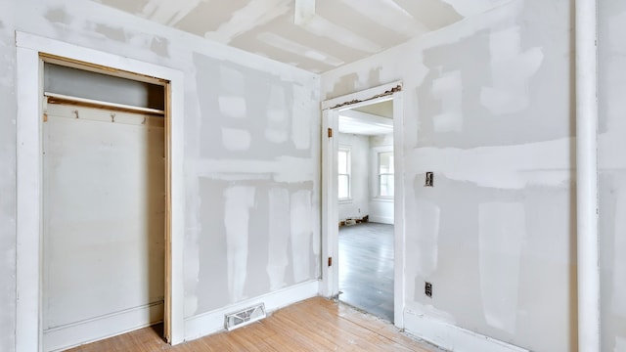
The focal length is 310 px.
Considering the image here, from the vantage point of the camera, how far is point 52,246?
2275 mm

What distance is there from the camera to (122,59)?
2.14 meters

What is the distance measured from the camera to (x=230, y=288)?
270 centimetres

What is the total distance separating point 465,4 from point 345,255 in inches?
151

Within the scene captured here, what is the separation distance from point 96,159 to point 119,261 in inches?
34.1

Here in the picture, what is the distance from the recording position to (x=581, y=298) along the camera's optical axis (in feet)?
5.50

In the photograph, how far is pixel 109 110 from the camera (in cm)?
249

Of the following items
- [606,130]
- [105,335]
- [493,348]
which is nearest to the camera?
[606,130]

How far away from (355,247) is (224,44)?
159 inches

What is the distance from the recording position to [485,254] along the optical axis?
213 centimetres

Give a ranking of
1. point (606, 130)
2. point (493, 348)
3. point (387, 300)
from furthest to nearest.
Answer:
point (387, 300)
point (493, 348)
point (606, 130)

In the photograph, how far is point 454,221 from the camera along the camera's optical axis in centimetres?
229

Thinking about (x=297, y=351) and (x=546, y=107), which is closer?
(x=546, y=107)

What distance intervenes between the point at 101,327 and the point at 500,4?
3.76 m

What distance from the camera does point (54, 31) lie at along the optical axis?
189 centimetres

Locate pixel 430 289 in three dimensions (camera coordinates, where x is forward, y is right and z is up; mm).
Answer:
(2418, 933, -902)

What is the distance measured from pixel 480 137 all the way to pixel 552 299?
3.60 feet

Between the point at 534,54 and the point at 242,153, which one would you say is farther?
the point at 242,153

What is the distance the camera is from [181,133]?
2.40 m

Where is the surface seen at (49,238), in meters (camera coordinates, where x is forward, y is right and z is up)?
(2.27, -1.96, -0.46)

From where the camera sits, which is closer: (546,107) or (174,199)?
(546,107)

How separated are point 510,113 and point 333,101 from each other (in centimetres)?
167

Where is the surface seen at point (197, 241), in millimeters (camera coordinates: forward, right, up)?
(2496, -947, -532)
